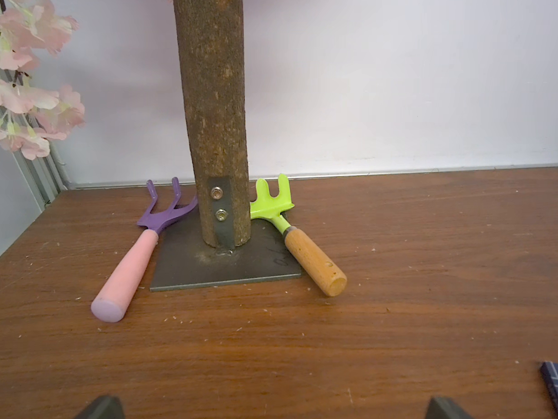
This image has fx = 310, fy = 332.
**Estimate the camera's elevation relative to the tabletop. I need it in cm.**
20.6

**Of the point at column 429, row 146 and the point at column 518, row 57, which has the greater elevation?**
point at column 518, row 57

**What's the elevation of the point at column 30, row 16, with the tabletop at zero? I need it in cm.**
20.4

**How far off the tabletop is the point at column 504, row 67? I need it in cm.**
12.4

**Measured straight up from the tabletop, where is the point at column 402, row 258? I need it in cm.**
0.0

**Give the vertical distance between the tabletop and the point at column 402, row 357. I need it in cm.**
0.0

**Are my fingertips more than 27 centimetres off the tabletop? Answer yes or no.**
no

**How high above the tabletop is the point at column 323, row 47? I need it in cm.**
15.7

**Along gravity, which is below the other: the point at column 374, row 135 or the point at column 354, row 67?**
point at column 374, row 135

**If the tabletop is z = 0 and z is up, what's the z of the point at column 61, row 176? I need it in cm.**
1.7

